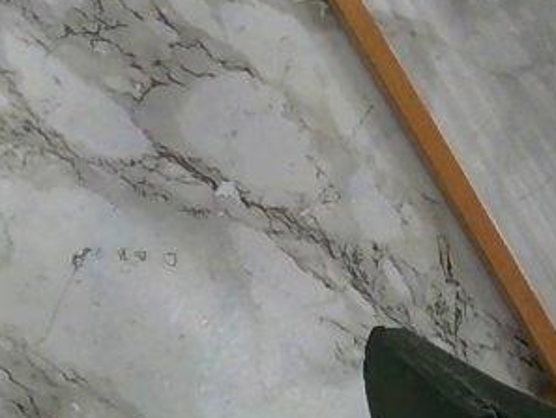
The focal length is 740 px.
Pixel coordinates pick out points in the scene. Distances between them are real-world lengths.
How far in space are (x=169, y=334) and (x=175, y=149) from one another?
0.249 ft

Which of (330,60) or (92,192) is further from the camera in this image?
(330,60)

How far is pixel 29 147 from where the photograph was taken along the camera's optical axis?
0.289 meters

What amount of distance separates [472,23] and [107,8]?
16.1 centimetres

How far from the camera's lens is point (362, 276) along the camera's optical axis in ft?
1.031

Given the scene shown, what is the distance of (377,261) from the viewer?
317 millimetres

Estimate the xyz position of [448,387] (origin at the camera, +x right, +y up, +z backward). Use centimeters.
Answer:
(2.5, -2.6, -11.1)

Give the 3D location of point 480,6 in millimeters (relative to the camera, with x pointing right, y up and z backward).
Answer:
(89, 90, -347)

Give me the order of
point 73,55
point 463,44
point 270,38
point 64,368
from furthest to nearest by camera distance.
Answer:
1. point 463,44
2. point 270,38
3. point 73,55
4. point 64,368

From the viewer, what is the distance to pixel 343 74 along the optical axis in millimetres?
326

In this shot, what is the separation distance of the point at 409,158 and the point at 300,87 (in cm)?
5.6

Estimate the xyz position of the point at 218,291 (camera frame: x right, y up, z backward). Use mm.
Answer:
(-25, -33, -298)

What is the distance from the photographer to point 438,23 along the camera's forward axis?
1.119ft

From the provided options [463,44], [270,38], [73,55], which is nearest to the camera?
[73,55]

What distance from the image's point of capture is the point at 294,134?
31.7 cm

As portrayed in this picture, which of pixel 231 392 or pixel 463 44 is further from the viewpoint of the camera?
pixel 463 44

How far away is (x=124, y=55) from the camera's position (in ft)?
0.998

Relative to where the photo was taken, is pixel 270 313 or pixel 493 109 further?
pixel 493 109

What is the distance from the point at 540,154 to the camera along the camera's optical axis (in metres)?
0.343

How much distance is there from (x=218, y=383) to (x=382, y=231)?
0.094 metres

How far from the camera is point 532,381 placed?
0.326 meters

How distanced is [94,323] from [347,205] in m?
0.116

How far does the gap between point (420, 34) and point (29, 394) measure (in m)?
0.226
